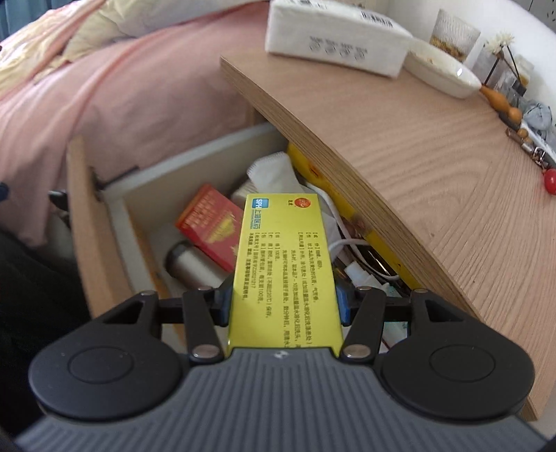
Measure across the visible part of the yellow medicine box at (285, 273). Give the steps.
True size ≈ 4.6 cm
Endpoints: (235, 272), (332, 274)
Size in pixels = √((332 - 235)² + (274 - 272)²) = 97 px
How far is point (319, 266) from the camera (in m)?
0.12
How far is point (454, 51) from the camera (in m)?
0.28
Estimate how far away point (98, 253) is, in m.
0.12
